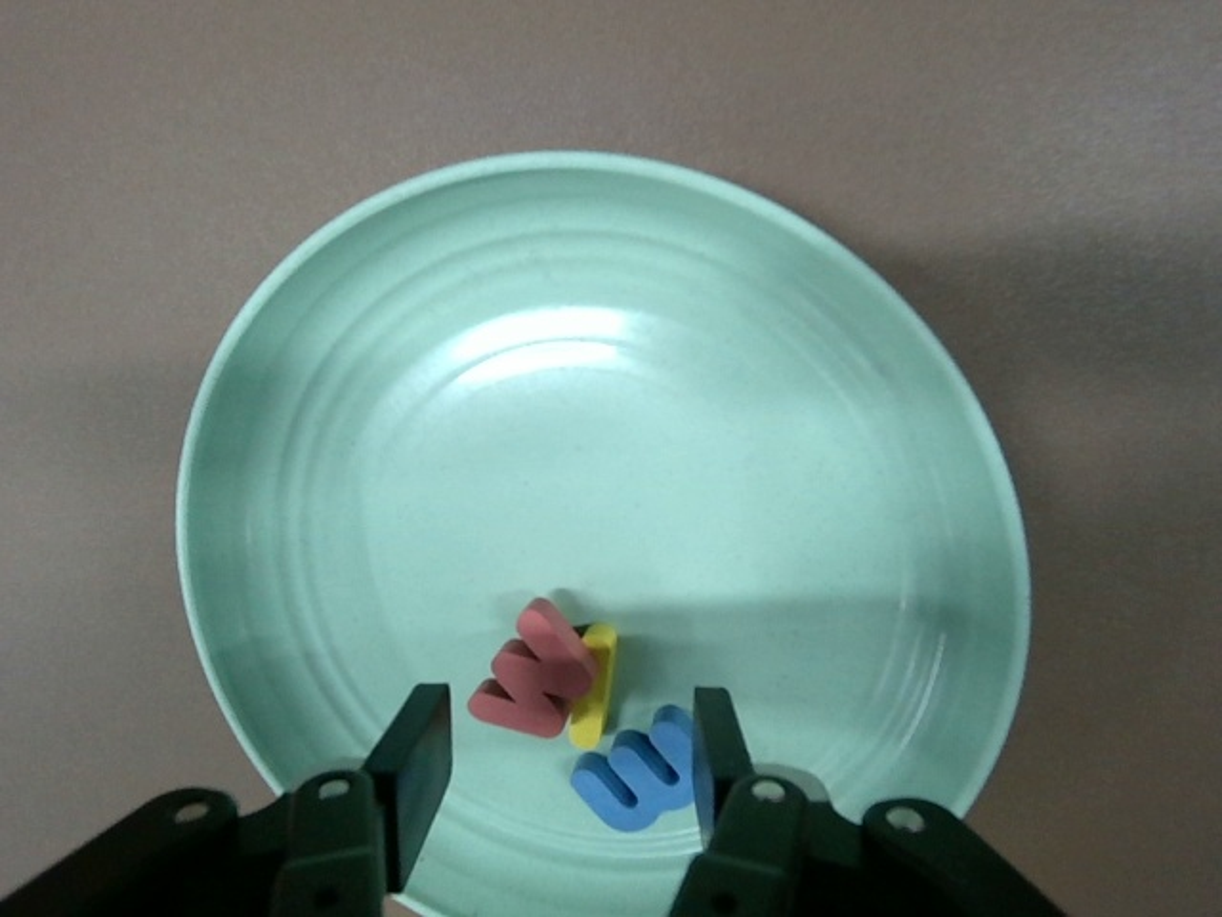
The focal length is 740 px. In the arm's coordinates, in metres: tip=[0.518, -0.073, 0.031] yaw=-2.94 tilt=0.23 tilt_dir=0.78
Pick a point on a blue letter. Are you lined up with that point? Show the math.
Blue letter: at (638, 770)
Going straight down, the gripper lands at: (591, 697)
Offset right in the image ≈ 0.010 m
Offset up in the image ≈ -0.025 m
Image right, in the arm's axes = (cos(yaw), sin(yaw)) = (cos(-2.94), sin(-2.94)) = (-0.980, -0.200)
Image up, in the arm's axes = (-sin(yaw), cos(yaw)) = (0.200, -0.980)
Move = offset right · image right + offset up · image up = 0.010 · (-0.980, -0.200) + (-0.025) · (0.200, -0.980) = (-0.015, 0.022) m
Goal = tip + move = (0.518, -0.073) + (-0.015, 0.022) = (0.503, -0.051) m
Distance to move = √((-0.015)² + 0.022²) = 0.027 m
Lined up (within 0.02 m)? 0.027 ≥ 0.02, so no
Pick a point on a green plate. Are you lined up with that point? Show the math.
Green plate: at (573, 419)
Going straight down, the gripper lands at: (591, 697)
Offset right in the image ≈ -0.005 m
Offset up in the image ≈ 0.068 m
Image right, in the arm's axes = (cos(yaw), sin(yaw)) = (cos(-2.94), sin(-2.94)) = (-0.980, -0.200)
Image up, in the arm's axes = (-sin(yaw), cos(yaw)) = (0.200, -0.980)
Move = offset right · image right + offset up · image up = -0.005 · (-0.980, -0.200) + 0.068 · (0.200, -0.980) = (0.019, -0.066) m
Goal = tip + move = (0.518, -0.073) + (0.019, -0.066) = (0.537, -0.139) m
Distance to move = √(0.019² + (-0.066)²) = 0.069 m
Lined up (within 0.02 m)? 0.069 ≥ 0.02, so no
